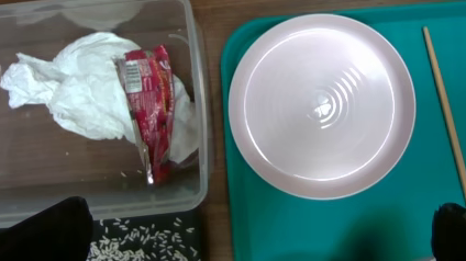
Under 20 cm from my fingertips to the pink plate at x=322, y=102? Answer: No
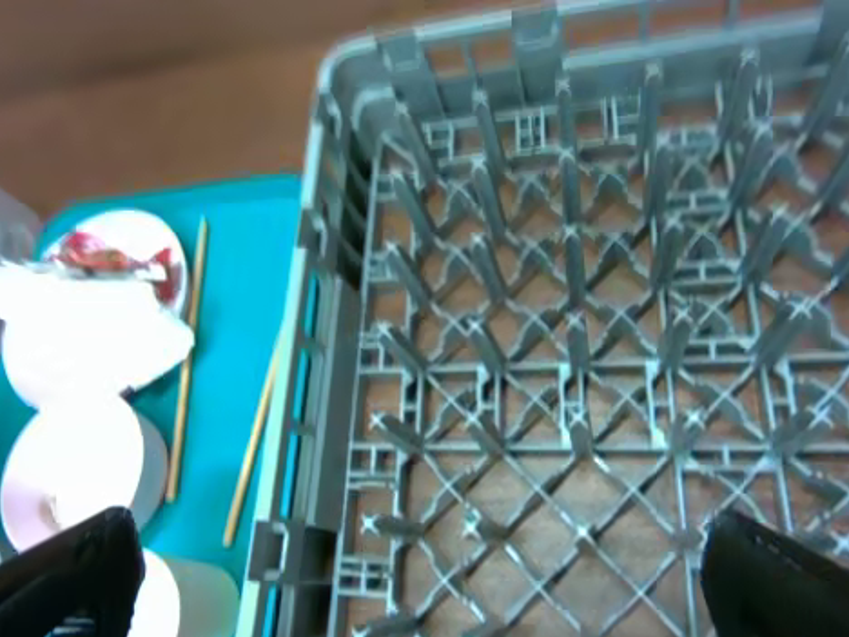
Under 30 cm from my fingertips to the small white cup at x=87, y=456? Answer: No
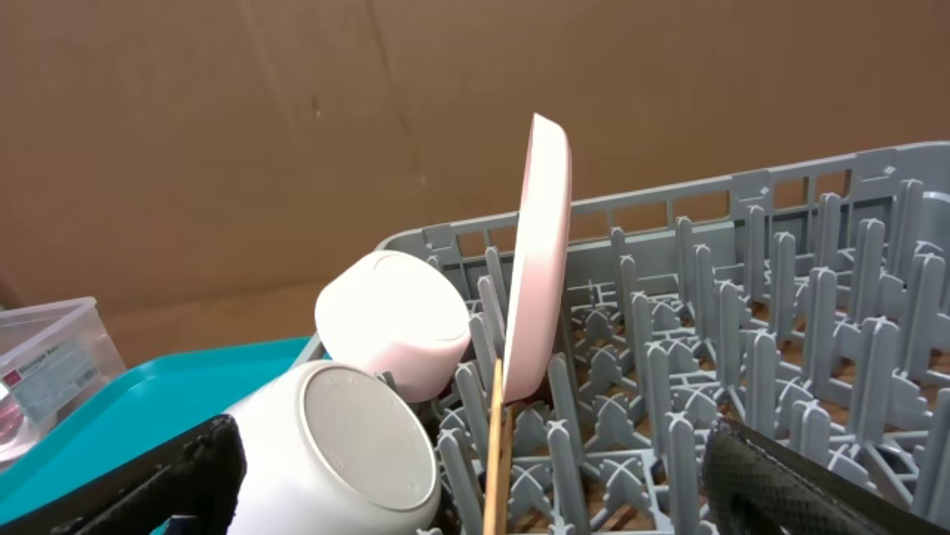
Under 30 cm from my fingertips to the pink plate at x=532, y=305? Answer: Yes
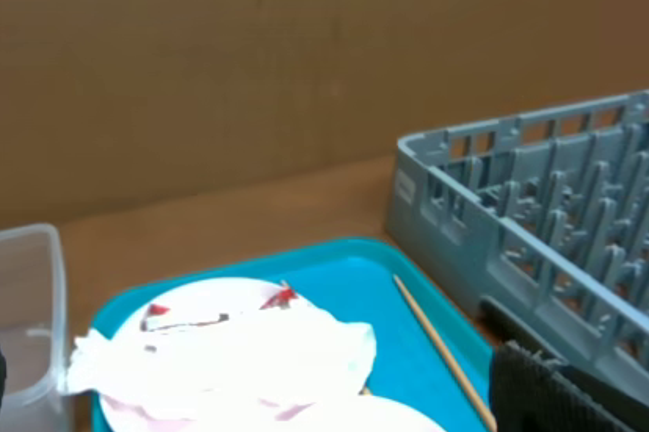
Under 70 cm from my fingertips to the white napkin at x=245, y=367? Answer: Yes
